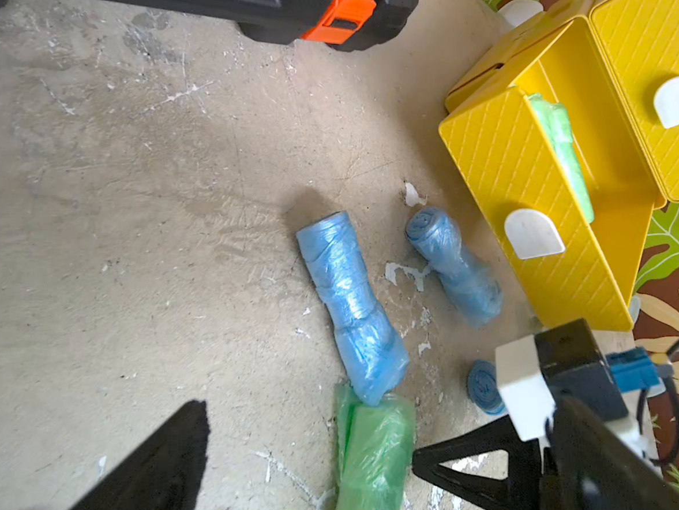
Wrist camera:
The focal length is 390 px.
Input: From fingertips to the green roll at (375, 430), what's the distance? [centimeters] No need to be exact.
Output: About 15cm.
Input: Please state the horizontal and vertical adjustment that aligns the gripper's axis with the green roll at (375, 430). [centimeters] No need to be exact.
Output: 1cm left, then 13cm down.
